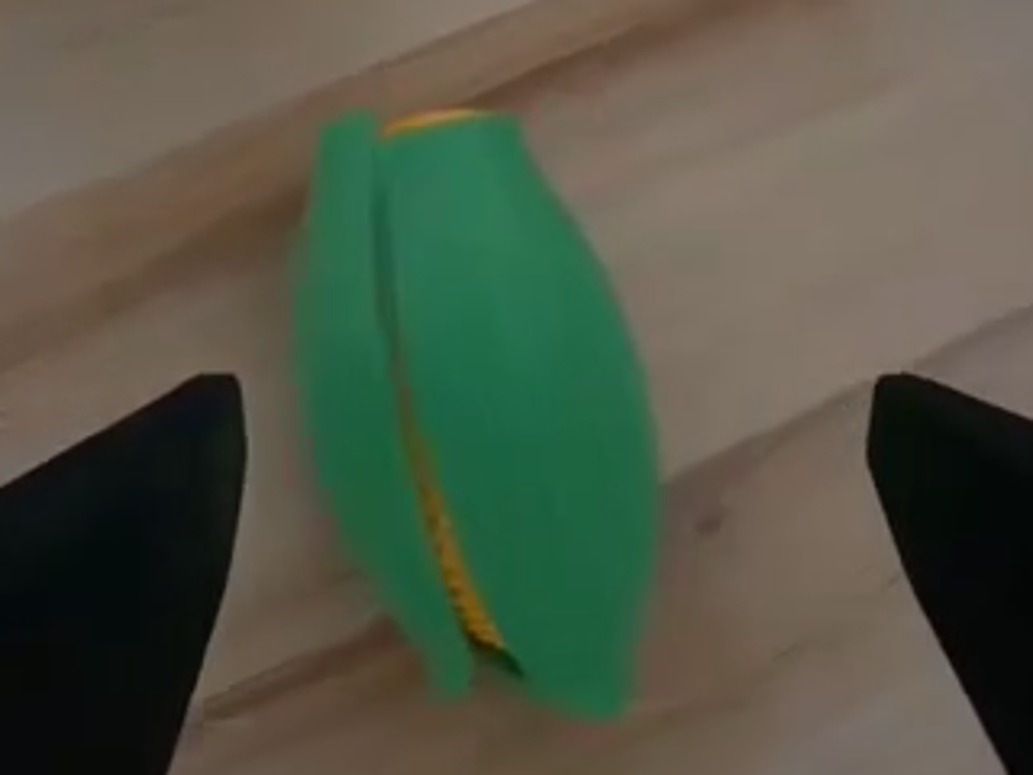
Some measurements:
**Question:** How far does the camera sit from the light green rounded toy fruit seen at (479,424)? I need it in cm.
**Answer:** 14.2 cm from the camera.

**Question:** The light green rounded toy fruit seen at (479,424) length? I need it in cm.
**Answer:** About 8.0 cm.

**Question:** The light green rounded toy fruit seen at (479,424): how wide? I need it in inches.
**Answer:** That'd be about 1.9 in.

